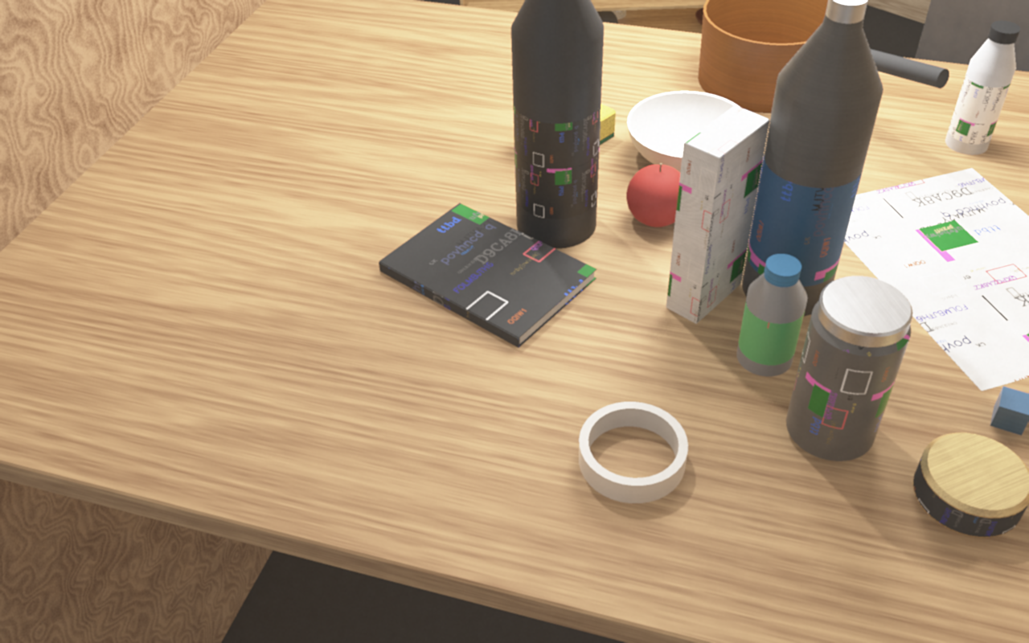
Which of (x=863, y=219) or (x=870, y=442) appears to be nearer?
(x=870, y=442)

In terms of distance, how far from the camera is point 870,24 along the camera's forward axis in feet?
11.084

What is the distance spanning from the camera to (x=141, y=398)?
0.921 m

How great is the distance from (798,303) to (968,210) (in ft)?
1.164

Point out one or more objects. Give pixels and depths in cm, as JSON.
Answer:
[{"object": "box", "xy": [715, 211], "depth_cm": 88.5}]

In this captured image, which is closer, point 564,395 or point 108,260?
point 564,395

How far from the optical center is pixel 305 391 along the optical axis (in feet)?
3.027

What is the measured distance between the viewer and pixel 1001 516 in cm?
76.6

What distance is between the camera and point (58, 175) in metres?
1.150

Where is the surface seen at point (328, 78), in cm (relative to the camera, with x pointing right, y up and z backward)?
(-25.1, 32.8, -134.0)

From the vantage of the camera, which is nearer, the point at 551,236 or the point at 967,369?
the point at 967,369

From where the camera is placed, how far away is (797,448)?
85.9 centimetres

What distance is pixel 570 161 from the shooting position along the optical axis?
99.0cm

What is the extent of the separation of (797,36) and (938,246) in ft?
1.368

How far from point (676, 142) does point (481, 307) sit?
375 millimetres

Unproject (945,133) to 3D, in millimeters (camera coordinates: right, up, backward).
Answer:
(523, 228, -1206)

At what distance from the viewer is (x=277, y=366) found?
94.6 centimetres

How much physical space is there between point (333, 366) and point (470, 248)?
202 millimetres
